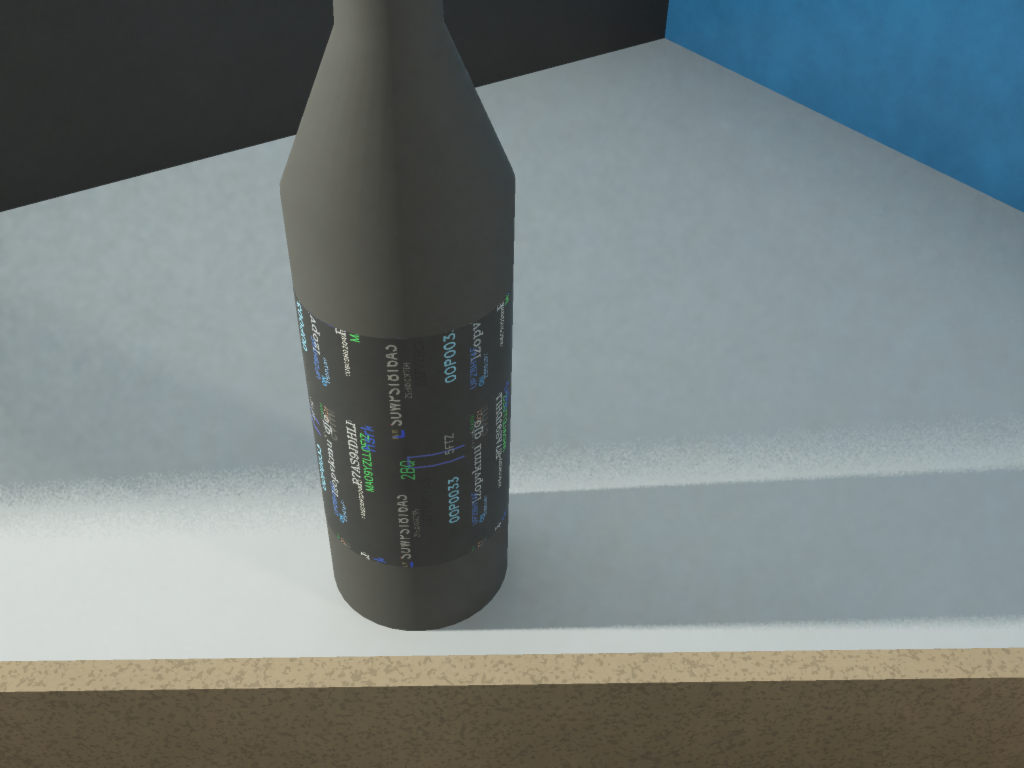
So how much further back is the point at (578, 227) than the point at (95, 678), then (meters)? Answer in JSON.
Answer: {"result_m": 0.467}
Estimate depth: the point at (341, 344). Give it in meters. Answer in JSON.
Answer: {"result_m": 0.335}
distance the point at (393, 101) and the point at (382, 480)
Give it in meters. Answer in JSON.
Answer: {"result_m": 0.138}
